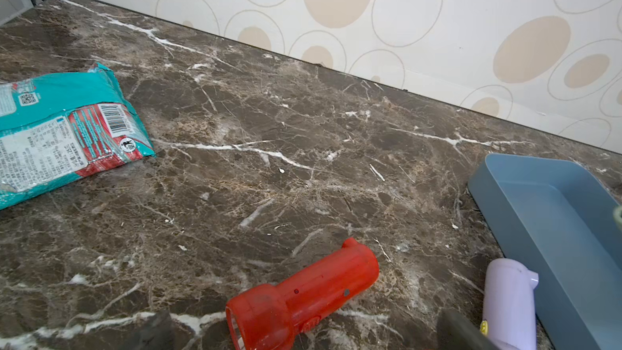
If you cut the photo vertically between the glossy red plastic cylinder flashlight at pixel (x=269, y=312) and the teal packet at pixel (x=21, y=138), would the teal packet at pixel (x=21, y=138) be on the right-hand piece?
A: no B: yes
A
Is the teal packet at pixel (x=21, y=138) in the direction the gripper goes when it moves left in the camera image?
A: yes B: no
A
